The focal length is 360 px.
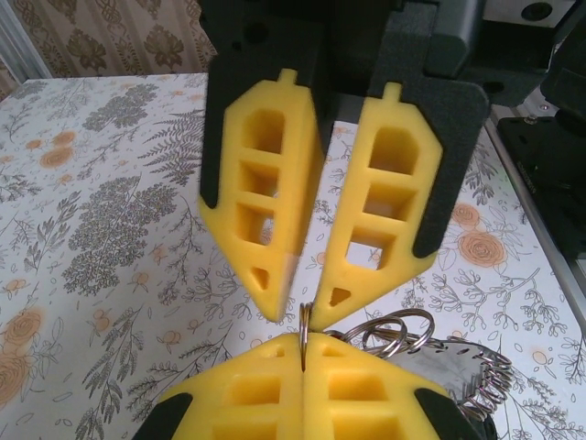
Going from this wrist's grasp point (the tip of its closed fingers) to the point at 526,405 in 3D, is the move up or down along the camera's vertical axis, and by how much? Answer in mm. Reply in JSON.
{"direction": "down", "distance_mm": 86}

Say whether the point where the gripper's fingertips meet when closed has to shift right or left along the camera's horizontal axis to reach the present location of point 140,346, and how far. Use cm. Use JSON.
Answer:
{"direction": "left", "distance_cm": 12.2}

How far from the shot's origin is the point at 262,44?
86 millimetres

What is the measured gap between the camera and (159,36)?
590 millimetres

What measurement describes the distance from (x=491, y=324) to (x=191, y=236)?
0.267 meters

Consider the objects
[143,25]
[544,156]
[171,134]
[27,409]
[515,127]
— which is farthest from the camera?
[143,25]

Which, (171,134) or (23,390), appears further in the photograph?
(171,134)

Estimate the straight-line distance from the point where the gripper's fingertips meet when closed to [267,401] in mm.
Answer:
22

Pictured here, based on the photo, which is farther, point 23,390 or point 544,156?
point 544,156

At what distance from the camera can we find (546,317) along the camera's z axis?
0.268 meters

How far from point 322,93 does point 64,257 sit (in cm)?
33.7

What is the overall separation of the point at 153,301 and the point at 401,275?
0.264m

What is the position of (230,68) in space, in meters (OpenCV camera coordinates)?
(-0.016, -0.037, 0.087)

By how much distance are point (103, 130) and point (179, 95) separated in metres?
0.119

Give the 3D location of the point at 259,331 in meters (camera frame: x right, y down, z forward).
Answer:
(-0.028, 0.086, 0.276)

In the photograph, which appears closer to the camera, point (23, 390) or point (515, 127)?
point (23, 390)

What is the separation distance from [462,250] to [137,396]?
28.4cm

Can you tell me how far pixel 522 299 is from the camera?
0.279m

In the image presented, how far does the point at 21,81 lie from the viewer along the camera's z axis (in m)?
0.632

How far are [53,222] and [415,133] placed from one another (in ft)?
1.330

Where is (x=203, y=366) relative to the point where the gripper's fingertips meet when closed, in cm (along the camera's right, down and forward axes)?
(-7.0, 7.3, 16.7)

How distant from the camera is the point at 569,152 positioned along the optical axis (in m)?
0.319

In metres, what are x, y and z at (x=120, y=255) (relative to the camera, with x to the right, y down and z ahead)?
(-0.166, 0.033, 0.336)

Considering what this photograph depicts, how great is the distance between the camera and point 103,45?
61.0 centimetres

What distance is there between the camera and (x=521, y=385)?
0.780ft

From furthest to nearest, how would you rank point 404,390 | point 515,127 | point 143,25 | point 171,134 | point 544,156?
point 143,25, point 171,134, point 515,127, point 544,156, point 404,390

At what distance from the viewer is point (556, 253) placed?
305 millimetres
